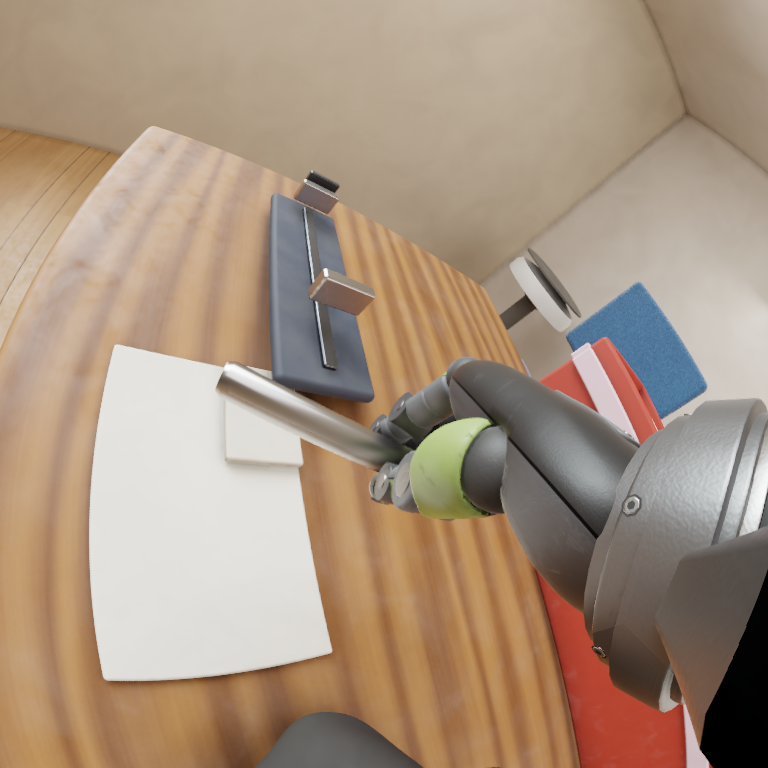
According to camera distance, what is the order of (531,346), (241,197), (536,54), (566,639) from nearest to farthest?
(566,639)
(241,197)
(536,54)
(531,346)

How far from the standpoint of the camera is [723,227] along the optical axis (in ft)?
4.24

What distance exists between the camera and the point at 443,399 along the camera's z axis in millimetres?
144

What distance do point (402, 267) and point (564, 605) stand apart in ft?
1.90

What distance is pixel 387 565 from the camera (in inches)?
10.44

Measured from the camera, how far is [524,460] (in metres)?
0.07

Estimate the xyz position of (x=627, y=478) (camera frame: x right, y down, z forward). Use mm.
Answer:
(45, 18, 54)

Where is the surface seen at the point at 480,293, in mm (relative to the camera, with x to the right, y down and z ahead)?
(236, -222, 828)

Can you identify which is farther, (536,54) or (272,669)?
(536,54)

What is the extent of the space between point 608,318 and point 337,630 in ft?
4.71

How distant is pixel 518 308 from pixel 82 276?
196.5cm

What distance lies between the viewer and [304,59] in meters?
1.11

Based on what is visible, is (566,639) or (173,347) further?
(566,639)

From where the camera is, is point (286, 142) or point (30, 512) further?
point (286, 142)

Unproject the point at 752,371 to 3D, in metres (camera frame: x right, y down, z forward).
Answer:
(1.970, -0.067, 1.156)

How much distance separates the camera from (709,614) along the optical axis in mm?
12

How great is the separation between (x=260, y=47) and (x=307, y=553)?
1.86m

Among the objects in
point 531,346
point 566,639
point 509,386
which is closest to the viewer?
point 509,386

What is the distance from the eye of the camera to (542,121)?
1556 millimetres

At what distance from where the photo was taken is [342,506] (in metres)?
0.27

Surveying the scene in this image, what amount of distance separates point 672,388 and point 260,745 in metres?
1.41

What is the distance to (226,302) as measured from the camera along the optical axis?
30.1 cm

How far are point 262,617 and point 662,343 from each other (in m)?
1.42
